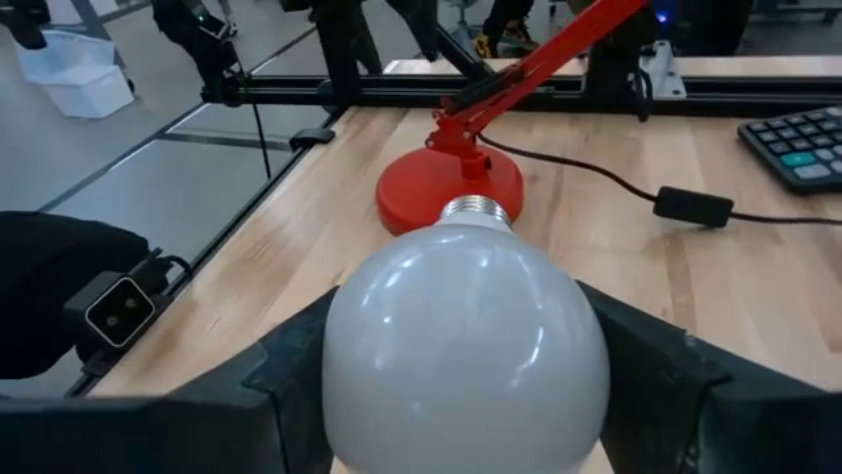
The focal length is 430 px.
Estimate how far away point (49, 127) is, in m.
2.612
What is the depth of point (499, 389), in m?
0.071
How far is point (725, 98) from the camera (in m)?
0.488
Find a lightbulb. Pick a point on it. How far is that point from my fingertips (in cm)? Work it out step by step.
Where the fingertips would meet: at (460, 310), depth ≈ 10.9 cm
Lightbulb: at (459, 349), depth ≈ 7.3 cm
Ahead = object depth - fingertip depth = 7.3 - 10.9 = -3.6 cm
Right of the fingertips ≈ -0.4 cm
Down from the fingertips ≈ 0.0 cm
Distance = √(ahead² + right² + down²) = √((-3.6)² + (-0.4)² + 0.0²) = 3.6 cm
